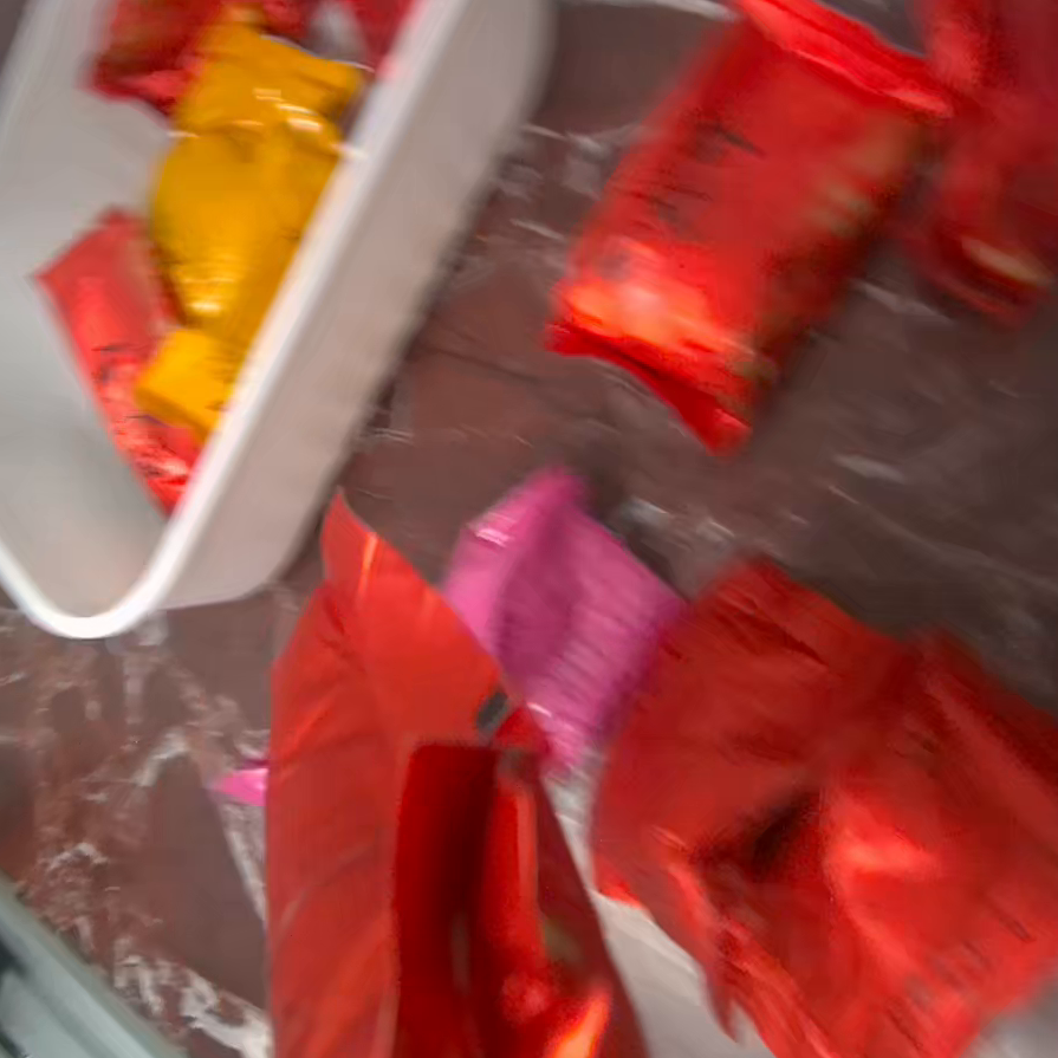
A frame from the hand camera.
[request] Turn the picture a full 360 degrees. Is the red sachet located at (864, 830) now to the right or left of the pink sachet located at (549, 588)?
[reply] right
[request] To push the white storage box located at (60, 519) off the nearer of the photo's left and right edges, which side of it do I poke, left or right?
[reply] right
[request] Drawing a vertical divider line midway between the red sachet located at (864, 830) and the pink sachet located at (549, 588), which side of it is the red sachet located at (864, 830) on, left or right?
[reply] right
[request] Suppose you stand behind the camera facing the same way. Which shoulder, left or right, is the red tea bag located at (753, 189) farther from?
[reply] left
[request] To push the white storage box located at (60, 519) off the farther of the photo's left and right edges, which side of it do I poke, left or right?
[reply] left
